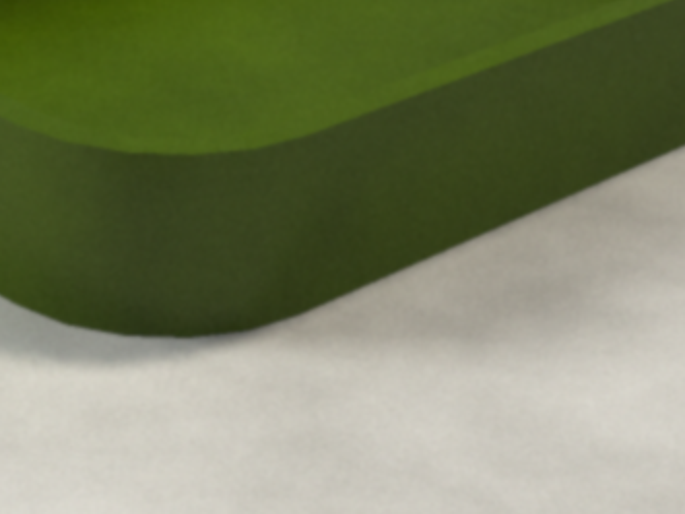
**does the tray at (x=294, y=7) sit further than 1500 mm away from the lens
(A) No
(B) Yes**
A

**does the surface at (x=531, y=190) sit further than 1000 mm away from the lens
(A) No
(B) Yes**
A

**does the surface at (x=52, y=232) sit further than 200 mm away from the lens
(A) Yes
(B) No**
A

